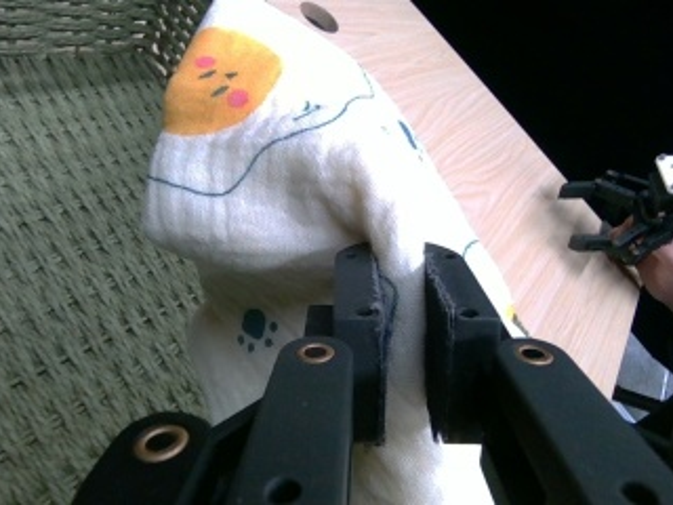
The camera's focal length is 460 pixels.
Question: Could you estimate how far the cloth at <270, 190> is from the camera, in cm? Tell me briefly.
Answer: The estimated depth of the cloth at <270, 190> from the camera is 11.3 cm.

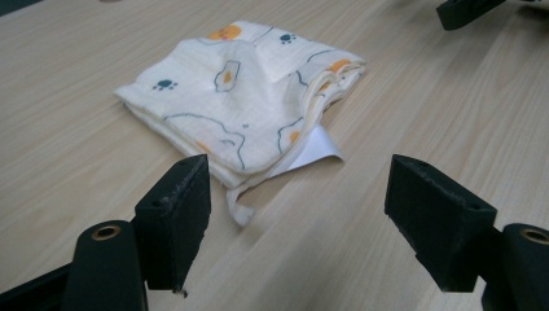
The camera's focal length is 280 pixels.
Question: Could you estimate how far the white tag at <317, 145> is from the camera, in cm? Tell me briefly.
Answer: The estimated depth of the white tag at <317, 145> from the camera is 17.5 cm.

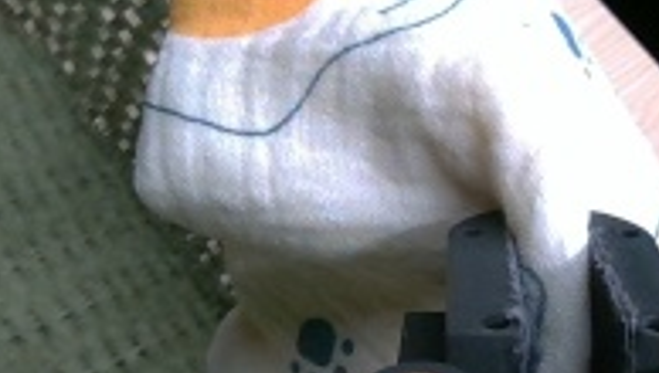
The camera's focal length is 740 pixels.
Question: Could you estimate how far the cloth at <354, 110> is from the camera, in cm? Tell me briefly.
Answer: The estimated depth of the cloth at <354, 110> from the camera is 11.0 cm.

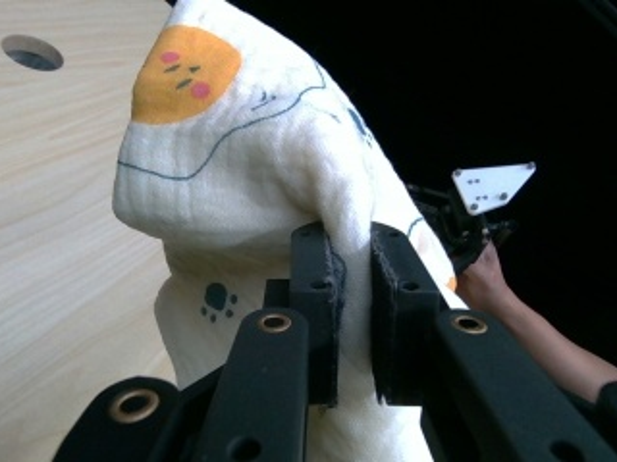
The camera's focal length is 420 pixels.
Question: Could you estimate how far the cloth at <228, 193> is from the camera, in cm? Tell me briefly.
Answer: The estimated depth of the cloth at <228, 193> from the camera is 10.7 cm.

